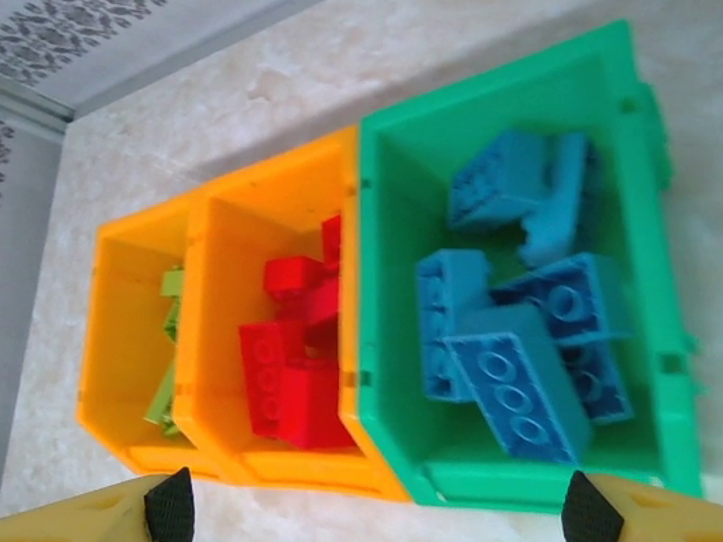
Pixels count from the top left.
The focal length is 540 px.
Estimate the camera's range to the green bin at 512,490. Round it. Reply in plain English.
The depth of the green bin at 512,490 is 22 centimetres.
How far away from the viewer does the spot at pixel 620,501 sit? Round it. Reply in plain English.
The estimated depth of the spot at pixel 620,501 from the camera is 7 centimetres.
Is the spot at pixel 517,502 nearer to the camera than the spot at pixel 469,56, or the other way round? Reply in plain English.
In the depth comparison of the spot at pixel 469,56 and the spot at pixel 517,502, the closer one is the spot at pixel 517,502.
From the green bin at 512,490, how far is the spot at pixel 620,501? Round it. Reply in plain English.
Taking depth into account, the green bin at 512,490 and the spot at pixel 620,501 are 16 centimetres apart.
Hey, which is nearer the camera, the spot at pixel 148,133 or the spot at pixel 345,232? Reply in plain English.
Comparing the spot at pixel 148,133 with the spot at pixel 345,232, the nearer to the camera is the spot at pixel 345,232.
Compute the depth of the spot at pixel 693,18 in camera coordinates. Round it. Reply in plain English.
The spot at pixel 693,18 appears at a camera distance of 26 centimetres.
